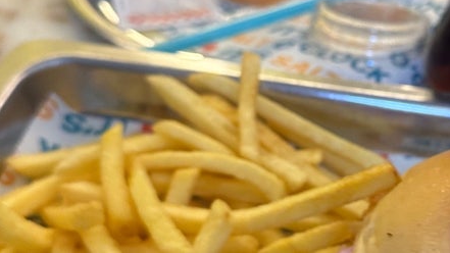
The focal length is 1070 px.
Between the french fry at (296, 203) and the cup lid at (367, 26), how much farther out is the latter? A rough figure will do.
143mm
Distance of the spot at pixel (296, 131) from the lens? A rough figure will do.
460mm
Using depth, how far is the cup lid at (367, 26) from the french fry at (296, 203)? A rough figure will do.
166mm
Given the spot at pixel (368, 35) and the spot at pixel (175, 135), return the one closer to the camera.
The spot at pixel (175, 135)
